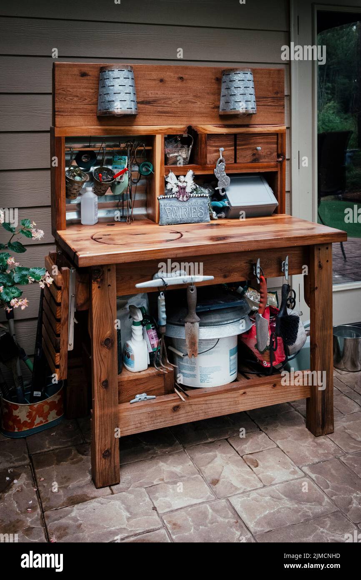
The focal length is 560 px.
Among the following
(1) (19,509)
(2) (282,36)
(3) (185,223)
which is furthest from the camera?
(2) (282,36)

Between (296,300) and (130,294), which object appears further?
(296,300)

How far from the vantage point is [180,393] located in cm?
254

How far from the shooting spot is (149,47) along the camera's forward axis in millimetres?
3051

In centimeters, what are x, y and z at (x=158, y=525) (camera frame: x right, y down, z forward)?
(-8, 91, 215)

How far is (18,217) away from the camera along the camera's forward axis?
2.98m

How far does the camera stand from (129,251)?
2.19 m

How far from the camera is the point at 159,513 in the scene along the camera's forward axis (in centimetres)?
222

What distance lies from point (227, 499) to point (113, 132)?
1.72 metres

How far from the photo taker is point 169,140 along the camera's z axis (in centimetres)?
283

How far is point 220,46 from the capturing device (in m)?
3.21

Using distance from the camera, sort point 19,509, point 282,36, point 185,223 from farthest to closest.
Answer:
point 282,36 > point 185,223 > point 19,509

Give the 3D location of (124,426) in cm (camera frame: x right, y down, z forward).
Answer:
(-24, 59, 243)

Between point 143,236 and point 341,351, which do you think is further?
point 341,351

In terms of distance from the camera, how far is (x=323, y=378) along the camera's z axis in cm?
273

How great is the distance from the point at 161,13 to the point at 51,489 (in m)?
2.50

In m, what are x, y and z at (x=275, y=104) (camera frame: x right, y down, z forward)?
(0.50, -0.98, 2.95)

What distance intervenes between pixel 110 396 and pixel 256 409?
1045 millimetres

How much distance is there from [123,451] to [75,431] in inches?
13.4

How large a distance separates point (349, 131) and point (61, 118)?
2081mm

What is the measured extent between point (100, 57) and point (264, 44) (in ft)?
3.33

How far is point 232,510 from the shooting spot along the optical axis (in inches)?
87.7

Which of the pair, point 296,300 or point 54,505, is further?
point 296,300
